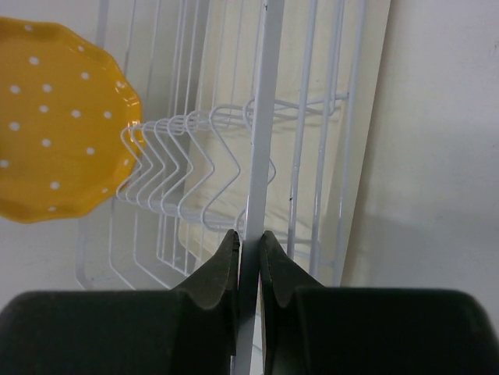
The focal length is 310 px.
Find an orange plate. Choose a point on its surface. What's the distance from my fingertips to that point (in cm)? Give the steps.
Where the fingertips would meet: pixel (249, 237), depth ~ 14.9 cm
Orange plate: pixel (54, 124), depth ~ 30.8 cm
Forward = object depth - fingertip depth = 30.8 - 14.9 = 15.9 cm
Right of the fingertips ~ -20.0 cm
Down from the fingertips ~ -8.9 cm
Total distance = sqrt(forward**2 + right**2 + down**2) = sqrt(15.9**2 + (-20.0)**2 + (-8.9)**2) = 27.1 cm
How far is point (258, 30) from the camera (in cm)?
35.5
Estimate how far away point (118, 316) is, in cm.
3.2
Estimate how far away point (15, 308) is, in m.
0.033
